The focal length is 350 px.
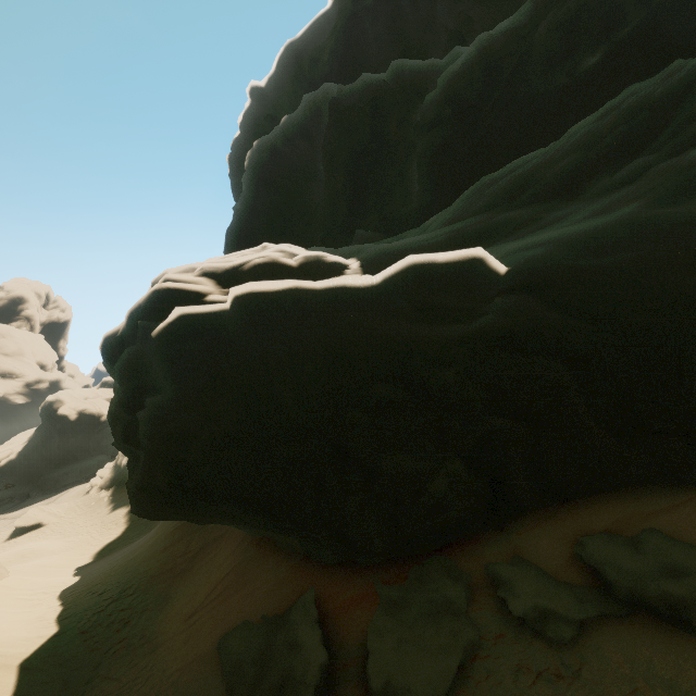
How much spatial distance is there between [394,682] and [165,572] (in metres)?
11.2

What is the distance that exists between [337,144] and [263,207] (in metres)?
7.10

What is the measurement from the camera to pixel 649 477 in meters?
7.93

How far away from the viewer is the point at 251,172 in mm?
25797

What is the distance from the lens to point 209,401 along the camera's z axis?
25.5 ft

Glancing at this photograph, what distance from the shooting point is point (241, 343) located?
795cm

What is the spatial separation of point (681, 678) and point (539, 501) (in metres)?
3.68

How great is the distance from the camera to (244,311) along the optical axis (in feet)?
24.6

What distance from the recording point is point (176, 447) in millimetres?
8211

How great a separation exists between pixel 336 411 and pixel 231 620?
6.99m

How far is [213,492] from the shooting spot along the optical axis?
8406mm

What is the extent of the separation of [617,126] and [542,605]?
1266 cm

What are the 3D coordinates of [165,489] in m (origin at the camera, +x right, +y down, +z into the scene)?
(-4.56, 3.55, 8.70)

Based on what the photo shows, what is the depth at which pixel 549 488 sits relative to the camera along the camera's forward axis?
342 inches

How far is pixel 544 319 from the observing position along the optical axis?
6949mm

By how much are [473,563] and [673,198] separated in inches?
354

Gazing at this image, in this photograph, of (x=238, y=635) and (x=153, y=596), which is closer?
(x=238, y=635)

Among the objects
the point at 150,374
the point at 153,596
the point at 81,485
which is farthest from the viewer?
the point at 81,485

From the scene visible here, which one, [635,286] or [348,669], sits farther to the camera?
[348,669]

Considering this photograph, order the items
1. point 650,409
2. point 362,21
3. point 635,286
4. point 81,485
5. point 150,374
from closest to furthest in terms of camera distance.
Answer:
point 635,286 → point 650,409 → point 150,374 → point 362,21 → point 81,485

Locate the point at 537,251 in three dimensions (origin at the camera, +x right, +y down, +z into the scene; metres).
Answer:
(3.51, -1.78, 6.45)

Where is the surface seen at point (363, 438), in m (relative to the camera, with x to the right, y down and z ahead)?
(0.35, 2.04, 7.83)

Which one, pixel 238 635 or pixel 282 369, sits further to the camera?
pixel 238 635
